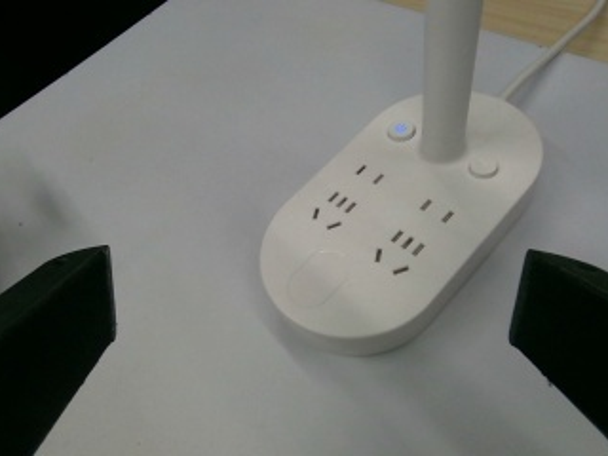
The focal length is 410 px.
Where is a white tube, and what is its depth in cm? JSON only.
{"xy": [441, 132], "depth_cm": 21.0}
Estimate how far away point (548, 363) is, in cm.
8.3
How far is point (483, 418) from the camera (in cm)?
18.2
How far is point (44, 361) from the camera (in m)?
0.068
